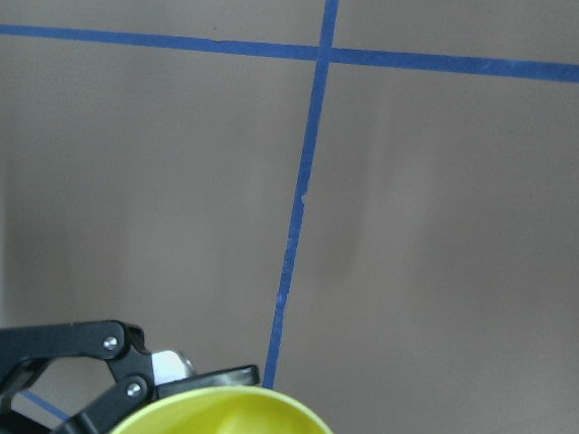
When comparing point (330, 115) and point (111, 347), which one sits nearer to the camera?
point (111, 347)

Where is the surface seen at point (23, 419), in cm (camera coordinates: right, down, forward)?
(-11.8, 9.0, 20.7)

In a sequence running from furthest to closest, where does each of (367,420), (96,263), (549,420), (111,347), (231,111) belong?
(96,263) > (231,111) > (367,420) > (549,420) > (111,347)

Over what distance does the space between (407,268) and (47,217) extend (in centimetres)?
37.9

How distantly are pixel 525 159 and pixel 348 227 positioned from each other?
0.401ft

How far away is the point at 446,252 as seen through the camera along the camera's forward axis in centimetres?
30.7

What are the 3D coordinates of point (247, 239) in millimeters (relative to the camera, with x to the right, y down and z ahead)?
(-34, 18, 379)

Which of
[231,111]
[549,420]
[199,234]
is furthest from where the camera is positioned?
[199,234]

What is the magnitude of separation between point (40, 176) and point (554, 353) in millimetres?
488

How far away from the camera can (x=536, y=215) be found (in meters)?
0.281

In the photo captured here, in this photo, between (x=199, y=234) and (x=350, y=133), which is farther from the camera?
(x=199, y=234)

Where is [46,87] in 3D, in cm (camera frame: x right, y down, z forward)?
(-24.6, -13.1, 47.3)

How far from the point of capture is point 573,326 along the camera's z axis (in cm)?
27.7

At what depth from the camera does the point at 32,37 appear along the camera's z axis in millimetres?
475

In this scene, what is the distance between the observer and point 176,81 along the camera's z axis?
396 mm

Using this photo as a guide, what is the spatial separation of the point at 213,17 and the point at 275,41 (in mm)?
61

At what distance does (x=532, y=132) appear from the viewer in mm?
277

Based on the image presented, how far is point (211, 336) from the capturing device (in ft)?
1.333

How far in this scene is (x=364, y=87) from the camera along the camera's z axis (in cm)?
32.1

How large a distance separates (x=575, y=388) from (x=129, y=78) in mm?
414

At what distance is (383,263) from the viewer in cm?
32.8

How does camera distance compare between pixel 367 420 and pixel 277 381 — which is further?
pixel 277 381

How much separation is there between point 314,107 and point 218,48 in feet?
0.324
